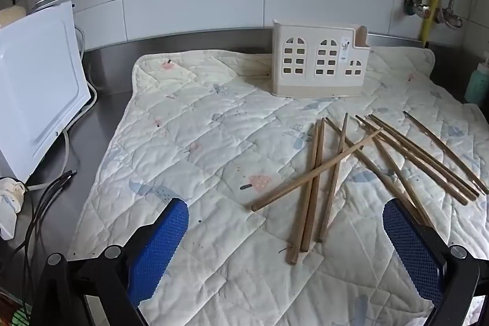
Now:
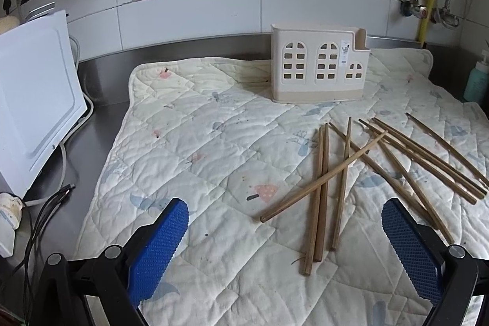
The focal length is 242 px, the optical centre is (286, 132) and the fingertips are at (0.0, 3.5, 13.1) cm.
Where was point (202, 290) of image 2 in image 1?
[192, 273]
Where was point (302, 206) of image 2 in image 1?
[293, 198]
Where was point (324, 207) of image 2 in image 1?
[315, 199]
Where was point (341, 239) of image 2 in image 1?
[329, 232]
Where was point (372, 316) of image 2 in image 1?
[354, 309]
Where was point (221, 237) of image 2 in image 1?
[214, 224]
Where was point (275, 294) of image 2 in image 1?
[261, 281]
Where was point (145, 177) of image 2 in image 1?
[144, 165]
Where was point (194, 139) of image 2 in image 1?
[193, 129]
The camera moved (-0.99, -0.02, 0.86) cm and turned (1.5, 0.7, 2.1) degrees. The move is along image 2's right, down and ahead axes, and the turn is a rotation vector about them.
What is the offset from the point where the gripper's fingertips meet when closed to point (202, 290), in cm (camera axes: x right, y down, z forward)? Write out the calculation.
Match in image 1: (192, 273)
Lens distortion: too large to triangulate
Depth ≈ 16.6 cm
Right of the camera ≈ -7.2 cm
Down from the camera ≈ 13.5 cm
Offset = (right, down, depth) - fingertips = (-7.2, 13.5, 16.6) - (0.0, 3.5, 13.1) = (-7.2, 10.0, 3.5) cm
If I closed now, would that point be between the fingertips? no
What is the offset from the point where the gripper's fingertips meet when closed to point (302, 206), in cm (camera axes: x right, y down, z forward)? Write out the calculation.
Match in image 1: (293, 198)
Lens distortion: small
Corrected for the turn = (293, 198) rotated by (-1.5, -0.7, -2.1) degrees = (293, 205)
Parallax in x = 293 - 302 = -9 px, too small to triangulate
Depth ≈ 25.3 cm
Right of the camera ≈ 1.7 cm
Down from the camera ≈ 8.1 cm
Offset = (right, down, depth) - fingertips = (1.7, 8.1, 25.3) - (0.0, 3.5, 13.1) = (1.7, 4.6, 12.2) cm
If I closed now, would that point be between the fingertips? no
